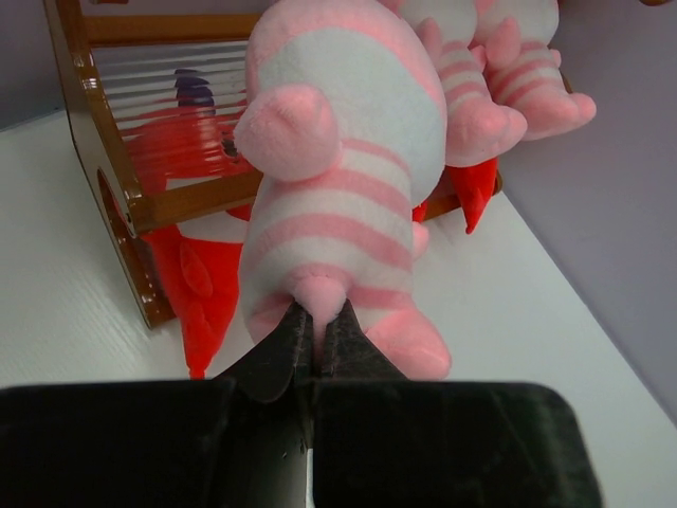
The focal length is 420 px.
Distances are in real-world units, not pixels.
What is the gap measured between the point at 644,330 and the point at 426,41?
572 millimetres

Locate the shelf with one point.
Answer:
(117, 202)

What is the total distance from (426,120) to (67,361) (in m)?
0.340

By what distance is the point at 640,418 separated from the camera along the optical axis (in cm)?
63.2

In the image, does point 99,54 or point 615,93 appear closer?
point 99,54

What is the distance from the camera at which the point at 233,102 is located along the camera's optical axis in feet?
1.144

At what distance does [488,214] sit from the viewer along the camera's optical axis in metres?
0.608

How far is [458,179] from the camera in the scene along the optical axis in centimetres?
51.8

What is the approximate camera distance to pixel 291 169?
0.424ft

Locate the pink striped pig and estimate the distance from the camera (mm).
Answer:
(339, 137), 136 mm

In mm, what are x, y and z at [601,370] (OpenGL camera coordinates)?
(396, -169, -624)

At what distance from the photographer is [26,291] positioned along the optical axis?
0.336 meters

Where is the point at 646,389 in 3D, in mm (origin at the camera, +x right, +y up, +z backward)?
(492, -209, -659)

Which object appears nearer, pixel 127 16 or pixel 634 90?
pixel 127 16

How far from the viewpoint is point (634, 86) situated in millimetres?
442

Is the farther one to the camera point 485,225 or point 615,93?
point 485,225

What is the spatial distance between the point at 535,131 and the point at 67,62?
358mm

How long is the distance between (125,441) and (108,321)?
0.376m

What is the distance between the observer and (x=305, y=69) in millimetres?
141
